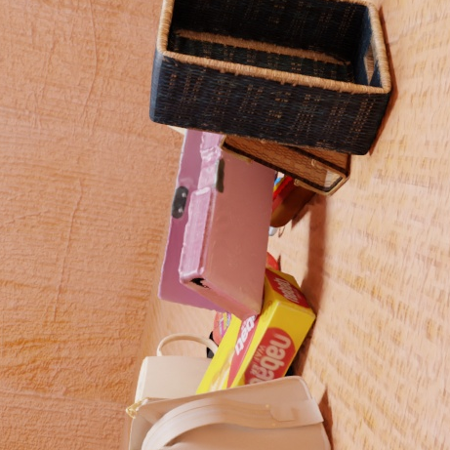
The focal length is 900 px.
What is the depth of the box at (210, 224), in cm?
86.9
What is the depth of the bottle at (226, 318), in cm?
103.3
